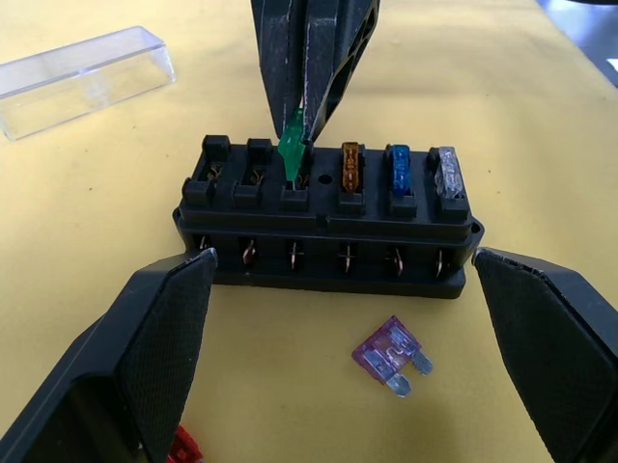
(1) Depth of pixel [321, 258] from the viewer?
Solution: roughly 12.7 cm
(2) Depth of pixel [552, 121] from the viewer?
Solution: roughly 18.5 cm
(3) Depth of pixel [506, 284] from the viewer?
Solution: roughly 8.6 cm
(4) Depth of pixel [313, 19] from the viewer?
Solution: roughly 9.9 cm
